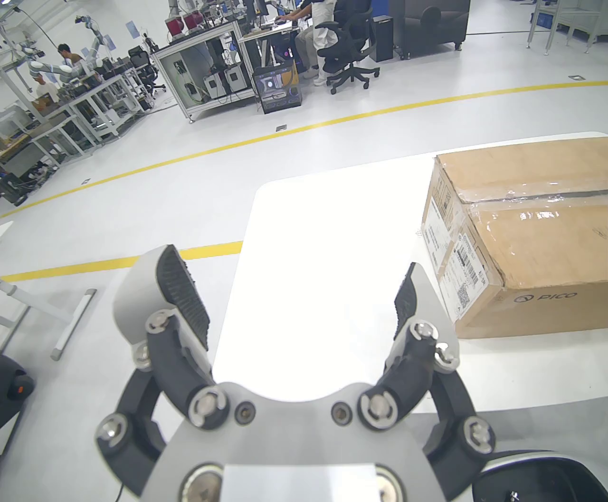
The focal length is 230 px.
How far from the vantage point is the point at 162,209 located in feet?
5.464

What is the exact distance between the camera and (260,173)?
1638 mm

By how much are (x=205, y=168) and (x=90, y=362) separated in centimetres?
151.3

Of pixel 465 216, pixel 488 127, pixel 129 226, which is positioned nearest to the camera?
pixel 465 216

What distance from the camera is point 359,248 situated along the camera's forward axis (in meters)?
0.407

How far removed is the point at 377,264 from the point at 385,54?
9.762 feet

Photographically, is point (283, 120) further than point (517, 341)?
Yes

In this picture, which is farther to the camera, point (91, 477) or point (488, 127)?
point (488, 127)

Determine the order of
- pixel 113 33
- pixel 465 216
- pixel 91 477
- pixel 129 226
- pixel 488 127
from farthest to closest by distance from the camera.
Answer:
pixel 113 33 > pixel 129 226 > pixel 488 127 > pixel 91 477 > pixel 465 216

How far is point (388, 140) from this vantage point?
1.487 meters

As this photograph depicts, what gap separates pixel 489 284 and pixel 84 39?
5.733 meters

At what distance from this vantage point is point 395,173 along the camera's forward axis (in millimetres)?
498

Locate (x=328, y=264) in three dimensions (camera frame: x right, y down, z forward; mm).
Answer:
(60, 19, 407)

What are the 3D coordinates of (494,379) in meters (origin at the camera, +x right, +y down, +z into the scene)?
(0.225, 0.142, 0.240)

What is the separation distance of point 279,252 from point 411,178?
318 mm

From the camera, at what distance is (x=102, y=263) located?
57.45 inches

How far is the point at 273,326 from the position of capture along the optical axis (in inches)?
14.51

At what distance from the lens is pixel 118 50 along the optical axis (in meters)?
3.536

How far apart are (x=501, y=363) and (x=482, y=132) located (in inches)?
64.82

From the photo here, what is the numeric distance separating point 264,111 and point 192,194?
1184 millimetres

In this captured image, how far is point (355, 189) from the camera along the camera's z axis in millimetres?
490

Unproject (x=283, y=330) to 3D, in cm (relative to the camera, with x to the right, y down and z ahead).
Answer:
(-1.9, 12.2, 36.2)

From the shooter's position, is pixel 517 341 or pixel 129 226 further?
pixel 129 226
